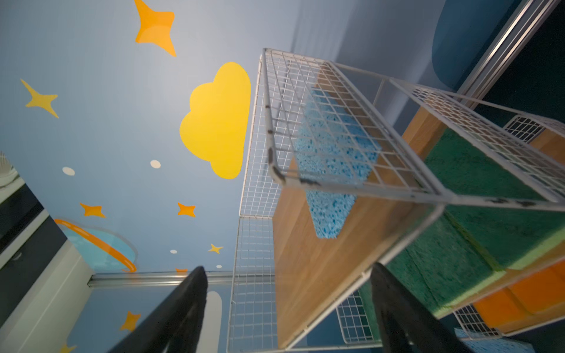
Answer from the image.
Prompt: Which is at less depth: the point at (143,117) or the point at (369,271)?
Response: point at (369,271)

Prompt: distance camera the point at (156,187)
(Unit: mm)
Response: 476

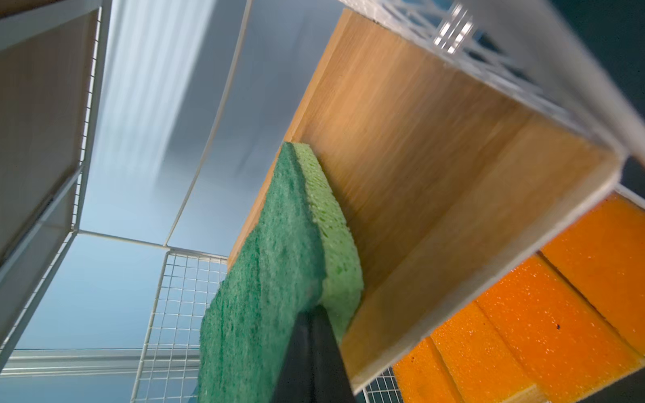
Prompt: Which is at less depth: the point at (216,55) or the point at (320,166)?
Response: point at (320,166)

Prompt: distance camera the point at (387,248)
(Unit: mm)
Response: 114

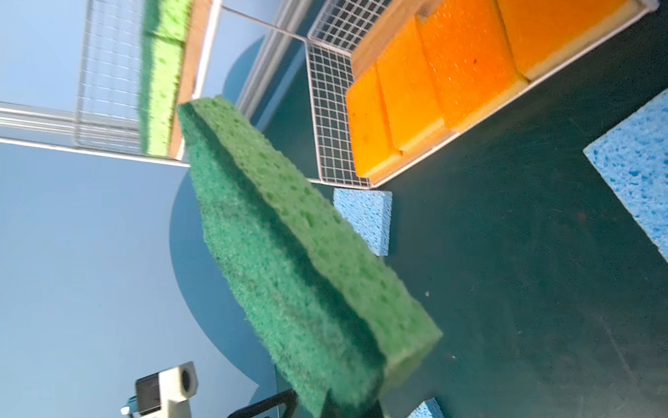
Prompt: Which is at less depth: the point at (400,176) or the point at (535,242)?
Response: point at (535,242)

Prompt: distance camera the point at (342,35)
(Unit: mm)
Response: 489

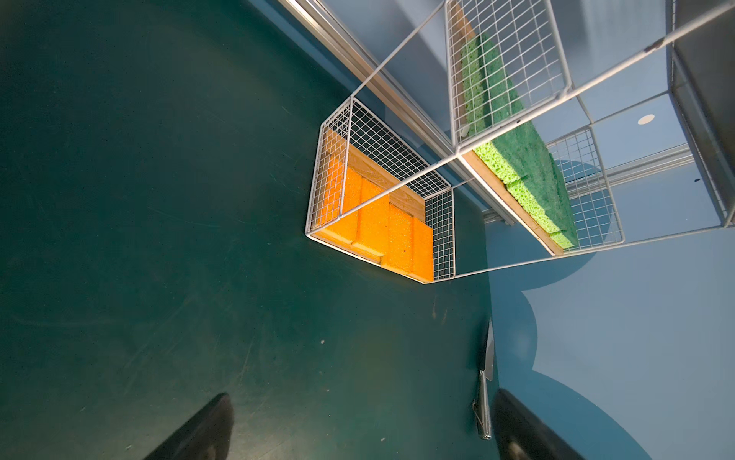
Prompt: Which is at less depth: the point at (196,72) or the point at (460,400)?
Response: point at (196,72)

Prompt: distance camera the point at (340,63)
(Unit: mm)
Response: 452

